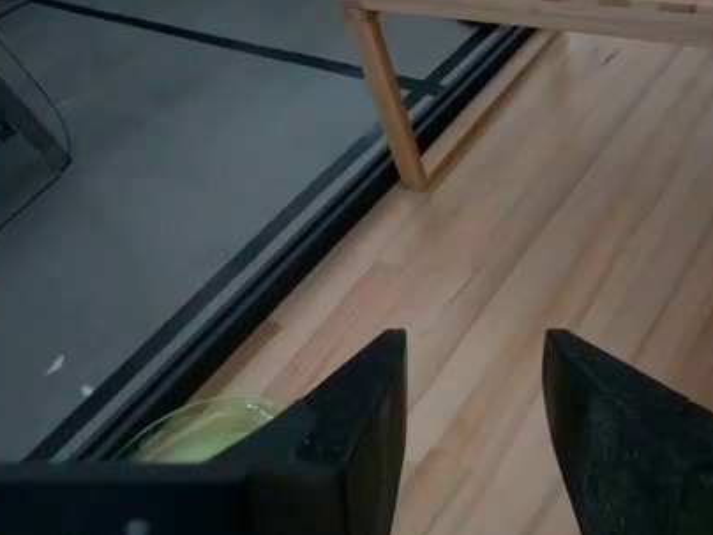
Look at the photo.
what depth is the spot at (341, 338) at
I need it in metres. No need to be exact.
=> 0.38m.
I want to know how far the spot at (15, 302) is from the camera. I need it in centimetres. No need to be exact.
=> 203cm.
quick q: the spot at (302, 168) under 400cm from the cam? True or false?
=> True.
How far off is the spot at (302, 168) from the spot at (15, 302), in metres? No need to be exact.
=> 1.03m.
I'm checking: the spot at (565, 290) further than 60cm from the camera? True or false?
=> False.
